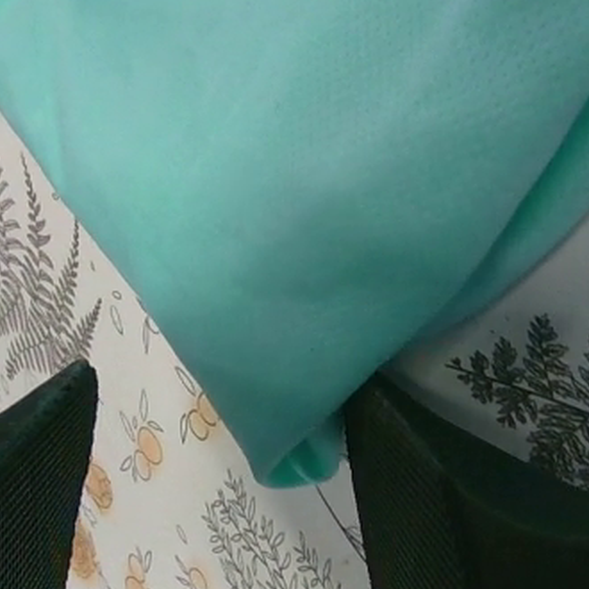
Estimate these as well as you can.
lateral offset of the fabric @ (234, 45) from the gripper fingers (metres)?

Just about 0.003 m to the right.

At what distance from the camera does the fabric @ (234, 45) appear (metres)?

I'd say 0.138 m.

